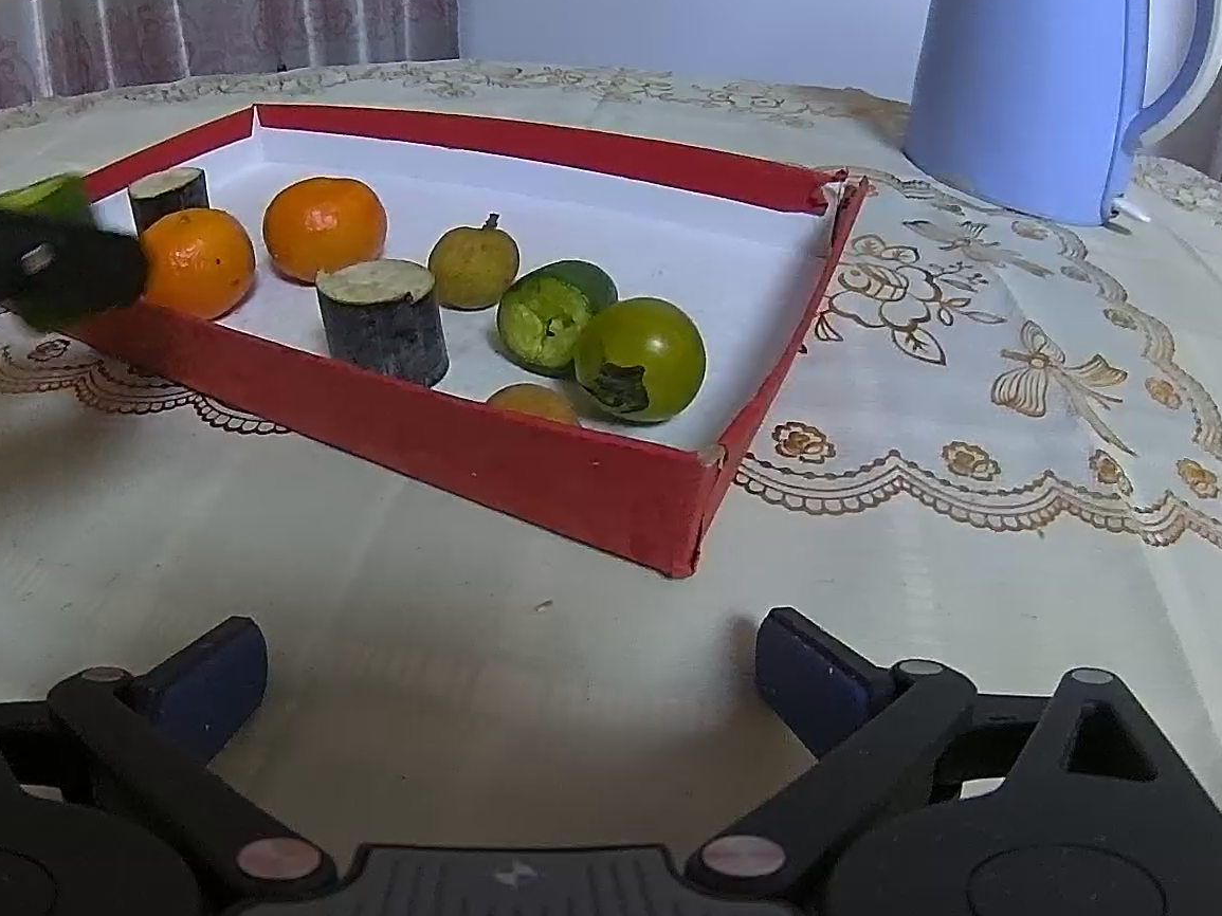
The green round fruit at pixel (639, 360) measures 3.2 cm across.
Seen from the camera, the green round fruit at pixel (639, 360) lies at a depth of 19.5 cm.
